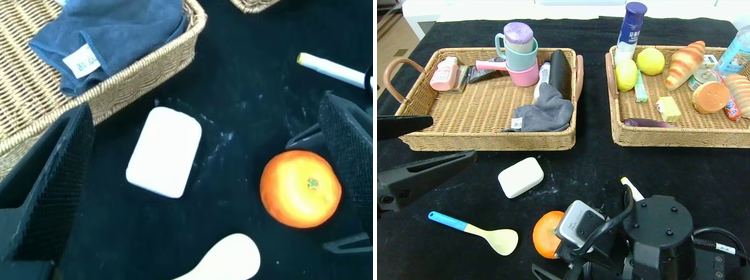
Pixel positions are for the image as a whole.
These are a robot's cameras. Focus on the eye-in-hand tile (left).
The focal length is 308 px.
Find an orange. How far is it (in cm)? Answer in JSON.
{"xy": [300, 189], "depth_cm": 28.0}
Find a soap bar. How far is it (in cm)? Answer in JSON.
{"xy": [164, 152], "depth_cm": 30.6}
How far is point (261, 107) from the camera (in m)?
0.37
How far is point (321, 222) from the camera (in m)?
0.28
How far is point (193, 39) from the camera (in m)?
0.32
